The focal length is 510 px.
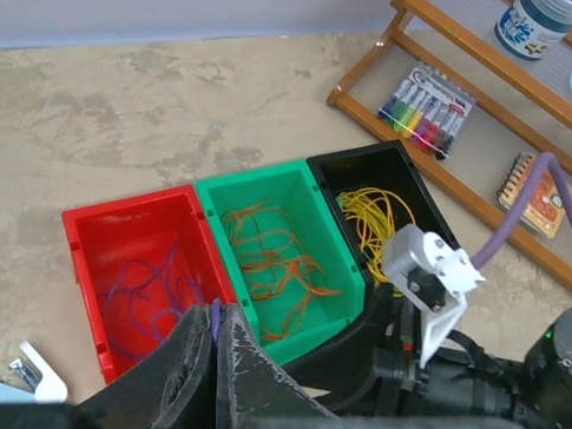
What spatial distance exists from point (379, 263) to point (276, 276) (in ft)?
0.36

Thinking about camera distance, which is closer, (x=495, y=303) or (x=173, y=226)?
(x=173, y=226)

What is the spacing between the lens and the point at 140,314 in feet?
1.56

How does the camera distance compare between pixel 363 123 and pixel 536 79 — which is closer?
pixel 536 79

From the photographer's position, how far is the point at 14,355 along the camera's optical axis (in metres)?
0.42

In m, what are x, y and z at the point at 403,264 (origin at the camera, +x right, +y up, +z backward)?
(0.067, -0.029, -0.298)

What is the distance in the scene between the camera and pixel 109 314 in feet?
1.52

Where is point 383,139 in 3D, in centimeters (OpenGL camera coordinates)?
(12.1, 9.3, -65.1)

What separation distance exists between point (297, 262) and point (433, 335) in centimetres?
25.0

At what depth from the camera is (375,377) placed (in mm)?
300

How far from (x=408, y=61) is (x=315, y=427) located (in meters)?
0.77

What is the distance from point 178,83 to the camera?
62.0 centimetres

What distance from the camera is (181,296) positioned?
0.49 m

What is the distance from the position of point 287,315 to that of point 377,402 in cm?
21.4

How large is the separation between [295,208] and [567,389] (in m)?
0.32

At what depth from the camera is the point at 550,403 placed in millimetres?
282

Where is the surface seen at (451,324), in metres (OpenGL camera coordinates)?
(0.093, -0.063, -0.294)

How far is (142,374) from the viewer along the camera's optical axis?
0.288 ft

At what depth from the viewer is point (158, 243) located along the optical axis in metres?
0.51

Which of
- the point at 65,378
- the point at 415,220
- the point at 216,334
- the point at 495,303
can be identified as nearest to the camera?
the point at 216,334

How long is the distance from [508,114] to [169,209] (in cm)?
51.5

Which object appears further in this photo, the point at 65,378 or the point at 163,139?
the point at 163,139

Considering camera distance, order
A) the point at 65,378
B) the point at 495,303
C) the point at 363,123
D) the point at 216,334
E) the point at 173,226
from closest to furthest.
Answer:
the point at 216,334, the point at 65,378, the point at 173,226, the point at 495,303, the point at 363,123
